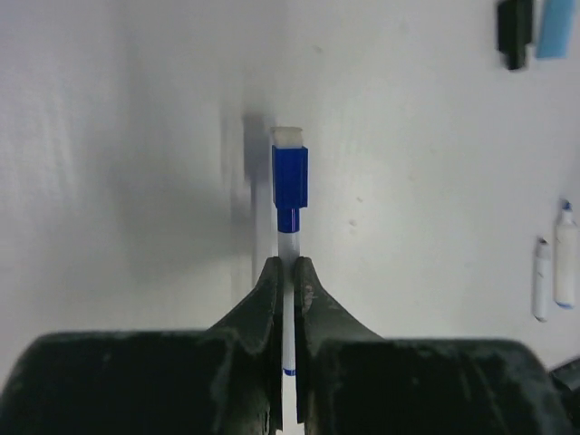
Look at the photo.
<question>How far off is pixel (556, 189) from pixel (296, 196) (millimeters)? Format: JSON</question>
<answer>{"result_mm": 222}</answer>
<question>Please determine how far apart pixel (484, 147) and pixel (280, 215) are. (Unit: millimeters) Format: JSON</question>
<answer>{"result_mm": 139}</answer>
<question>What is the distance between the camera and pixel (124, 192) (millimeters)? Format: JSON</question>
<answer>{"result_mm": 127}</answer>
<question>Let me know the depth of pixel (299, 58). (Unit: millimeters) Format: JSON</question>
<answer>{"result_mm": 138}</answer>
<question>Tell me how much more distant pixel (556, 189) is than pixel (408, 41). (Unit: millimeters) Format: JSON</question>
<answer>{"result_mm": 93}</answer>
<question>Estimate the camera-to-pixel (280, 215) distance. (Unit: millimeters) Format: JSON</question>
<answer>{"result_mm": 134}</answer>
